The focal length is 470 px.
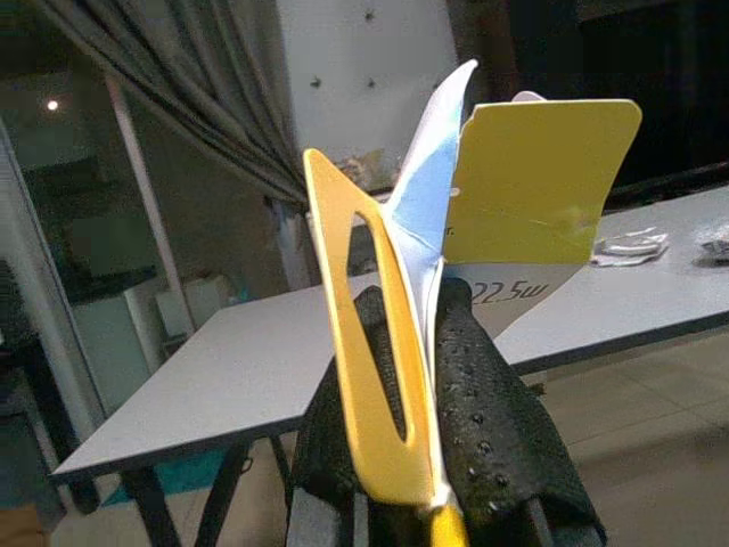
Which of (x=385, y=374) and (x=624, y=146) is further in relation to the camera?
(x=624, y=146)

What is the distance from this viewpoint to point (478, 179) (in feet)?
0.343

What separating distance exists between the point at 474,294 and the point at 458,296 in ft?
0.141

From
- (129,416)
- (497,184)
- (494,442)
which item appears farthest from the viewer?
(129,416)

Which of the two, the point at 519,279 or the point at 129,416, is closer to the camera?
the point at 519,279

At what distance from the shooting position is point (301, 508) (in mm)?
59

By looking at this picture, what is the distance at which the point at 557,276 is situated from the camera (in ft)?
0.424

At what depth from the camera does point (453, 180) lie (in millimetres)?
103

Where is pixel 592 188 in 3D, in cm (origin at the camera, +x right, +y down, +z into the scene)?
(5.5, -2.0, 11.2)

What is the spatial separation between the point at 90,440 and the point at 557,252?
646mm

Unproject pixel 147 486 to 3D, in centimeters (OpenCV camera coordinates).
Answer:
(-27.3, 26.7, 57.1)

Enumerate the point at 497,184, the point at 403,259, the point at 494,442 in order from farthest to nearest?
the point at 497,184
the point at 403,259
the point at 494,442

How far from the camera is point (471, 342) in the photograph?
7.0cm

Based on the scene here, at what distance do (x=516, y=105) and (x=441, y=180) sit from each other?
0.073 ft

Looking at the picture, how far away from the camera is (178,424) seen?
567mm

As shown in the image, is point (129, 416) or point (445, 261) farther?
point (129, 416)

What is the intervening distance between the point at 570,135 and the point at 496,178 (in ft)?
0.060

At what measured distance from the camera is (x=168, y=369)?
2.609 ft

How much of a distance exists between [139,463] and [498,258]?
54.5 centimetres

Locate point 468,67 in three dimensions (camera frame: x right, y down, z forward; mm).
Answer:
(24, -49, 110)

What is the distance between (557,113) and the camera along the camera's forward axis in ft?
0.321

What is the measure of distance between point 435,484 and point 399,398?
0.038 feet

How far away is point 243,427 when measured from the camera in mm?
513
